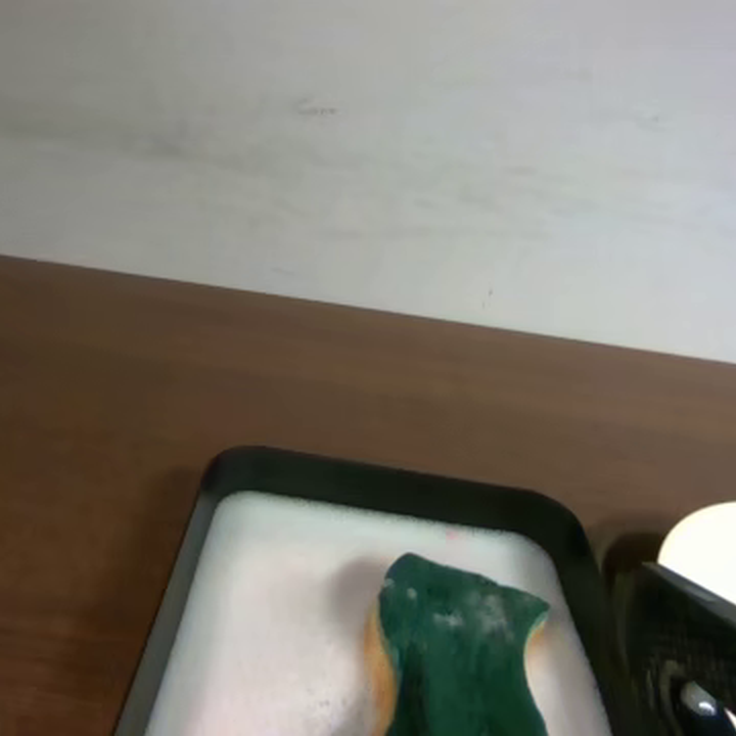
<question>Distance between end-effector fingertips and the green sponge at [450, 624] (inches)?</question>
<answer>7.6 in</answer>
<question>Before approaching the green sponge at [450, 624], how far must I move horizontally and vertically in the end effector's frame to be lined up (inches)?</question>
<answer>right 2.4 in, down 5.3 in</answer>
